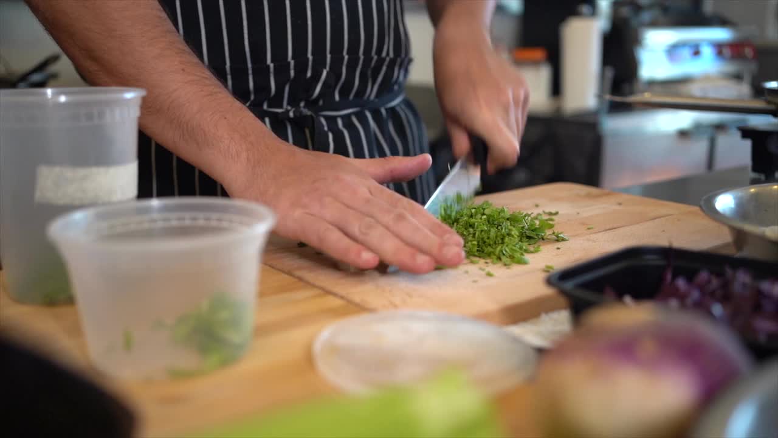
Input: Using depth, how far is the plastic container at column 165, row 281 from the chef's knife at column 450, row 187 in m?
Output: 0.385 m
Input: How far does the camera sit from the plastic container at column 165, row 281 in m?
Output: 0.648 m
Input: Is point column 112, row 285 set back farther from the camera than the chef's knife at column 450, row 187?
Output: no
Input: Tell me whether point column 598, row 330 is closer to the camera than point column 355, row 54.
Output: yes
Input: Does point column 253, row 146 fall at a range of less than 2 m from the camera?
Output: yes
